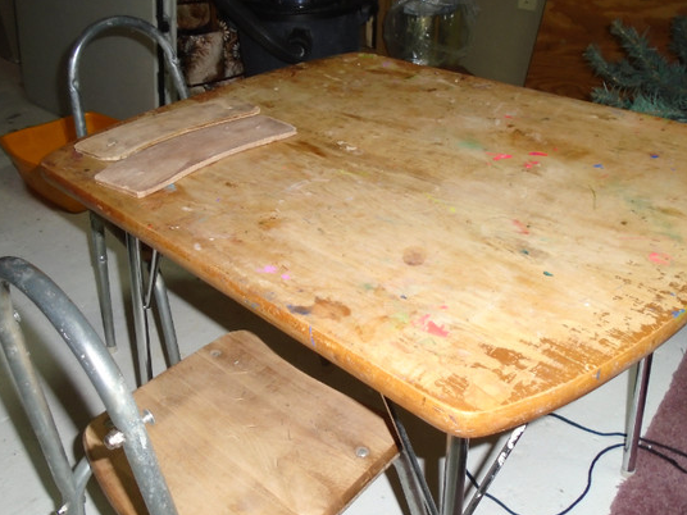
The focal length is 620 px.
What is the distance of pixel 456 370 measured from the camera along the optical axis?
1.80 feet

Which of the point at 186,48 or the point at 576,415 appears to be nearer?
the point at 576,415

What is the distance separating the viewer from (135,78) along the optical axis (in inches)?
92.3

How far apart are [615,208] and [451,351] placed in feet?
1.19

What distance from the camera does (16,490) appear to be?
123 cm

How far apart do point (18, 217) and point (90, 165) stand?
4.67 ft

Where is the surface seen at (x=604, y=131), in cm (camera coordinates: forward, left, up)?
(100, -42, 20)

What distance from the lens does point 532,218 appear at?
774mm

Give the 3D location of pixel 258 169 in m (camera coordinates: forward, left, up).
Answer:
(0.91, 0.12, 0.13)

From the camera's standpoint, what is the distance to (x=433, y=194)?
833 millimetres

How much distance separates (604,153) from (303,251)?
51 centimetres

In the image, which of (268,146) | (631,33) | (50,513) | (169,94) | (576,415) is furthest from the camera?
(169,94)

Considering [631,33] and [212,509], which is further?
[631,33]

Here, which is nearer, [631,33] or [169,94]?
[631,33]

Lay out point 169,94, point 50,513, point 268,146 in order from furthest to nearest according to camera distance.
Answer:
point 169,94, point 50,513, point 268,146

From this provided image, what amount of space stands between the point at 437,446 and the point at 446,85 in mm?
740

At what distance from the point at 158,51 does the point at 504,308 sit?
197cm

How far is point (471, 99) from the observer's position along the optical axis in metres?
1.13

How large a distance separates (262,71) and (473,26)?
946mm

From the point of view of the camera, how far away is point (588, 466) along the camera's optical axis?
4.18 ft

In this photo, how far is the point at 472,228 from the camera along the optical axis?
0.76 m

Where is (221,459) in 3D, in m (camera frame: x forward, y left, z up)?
(0.79, 0.16, -0.26)

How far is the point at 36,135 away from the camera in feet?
7.23
